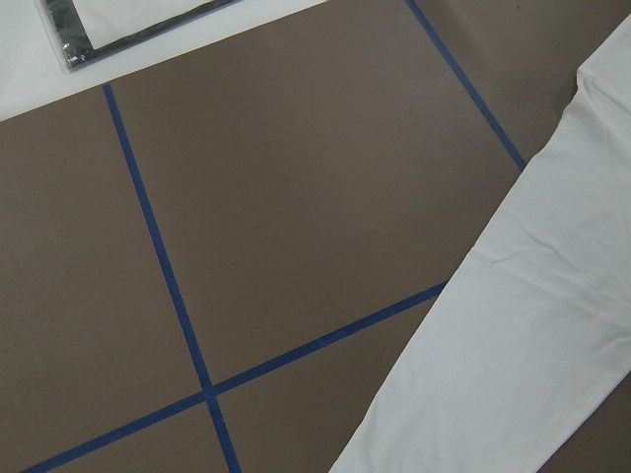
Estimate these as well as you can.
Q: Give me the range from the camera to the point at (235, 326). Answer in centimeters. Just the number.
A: 45.8
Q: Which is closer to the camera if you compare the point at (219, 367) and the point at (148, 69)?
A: point at (219, 367)
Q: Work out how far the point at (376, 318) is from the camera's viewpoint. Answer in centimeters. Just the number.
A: 45.6
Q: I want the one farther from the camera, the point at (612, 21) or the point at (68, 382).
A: point at (612, 21)
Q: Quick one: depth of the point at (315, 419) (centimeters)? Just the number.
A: 42.6
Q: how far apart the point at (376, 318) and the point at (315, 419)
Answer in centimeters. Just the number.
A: 11.1
